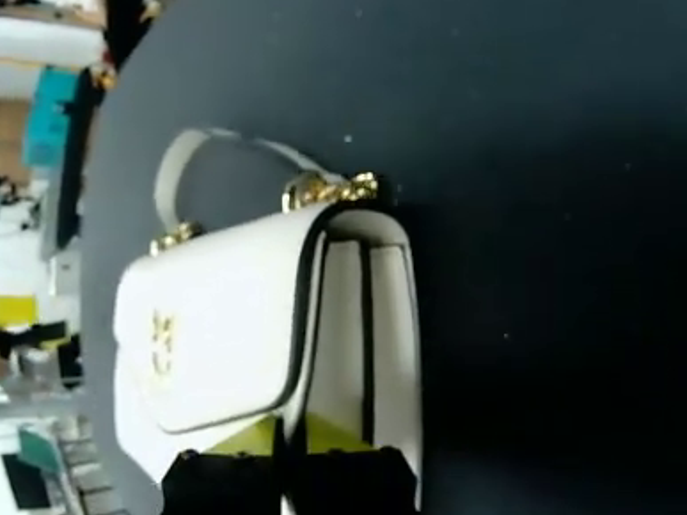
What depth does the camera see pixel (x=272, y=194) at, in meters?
0.194 meters
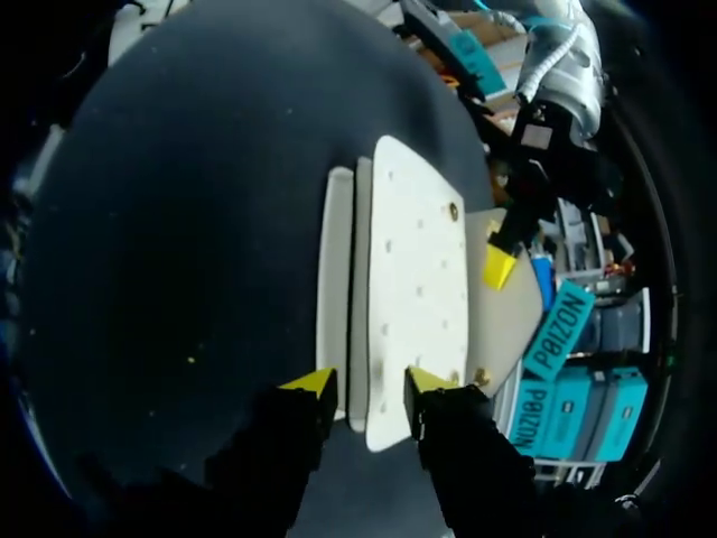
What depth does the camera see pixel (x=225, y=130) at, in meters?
0.117 meters
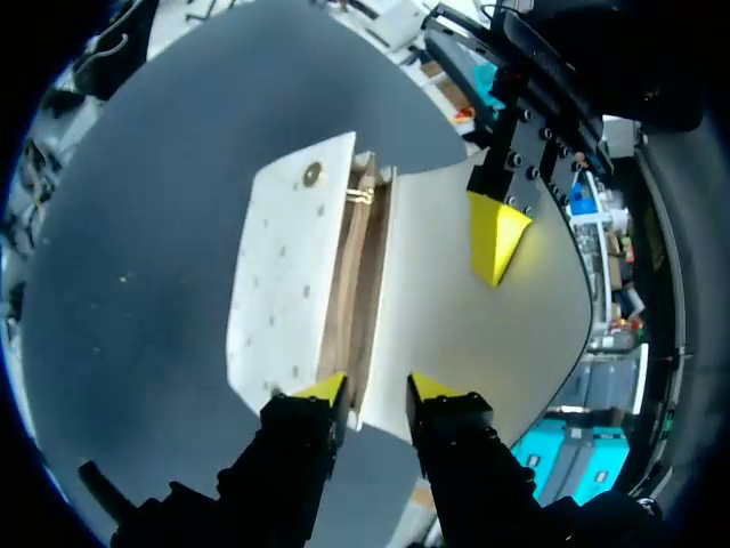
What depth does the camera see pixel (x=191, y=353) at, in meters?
0.172 meters
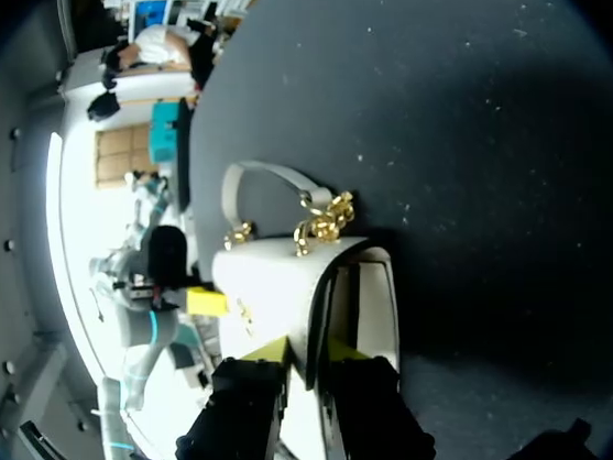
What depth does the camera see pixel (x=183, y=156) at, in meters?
1.139 meters
